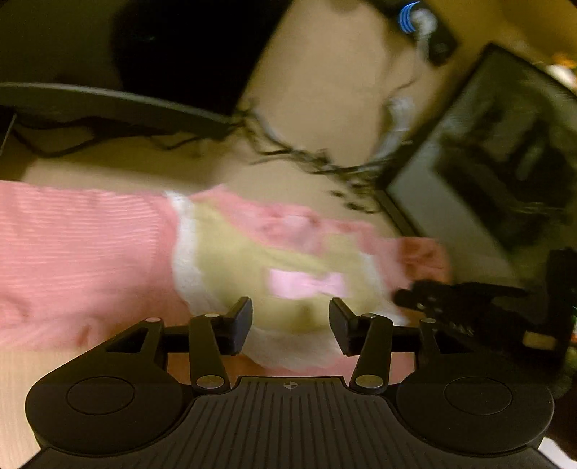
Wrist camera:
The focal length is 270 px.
Q: Please tell me the depth of the surface at 164,395 as seen from the camera.
A: Roughly 5.3 centimetres.
Q: Tell me how far it is between the surface at 417,195 and the surface at 496,158.
A: Roughly 16.2 centimetres.
Q: the surface at 281,44 vs the surface at 421,82, which is further away
A: The surface at 421,82.
Q: Tell me the distance from the viewpoint to the surface at 389,457.
A: Roughly 3.6 centimetres.
Q: How far off is the surface at 421,82 from the surface at 164,395?
A: Roughly 55.5 centimetres.
Q: Estimate the camera's range to the surface at 496,158.
A: Roughly 31.6 centimetres.
Q: Determine whether the surface at 417,195 is positioned at a distance of less than 30 centimetres from the camera.
A: Nope.
Q: The surface at 430,228 closer than 64 centimetres to the lens?
A: Yep.
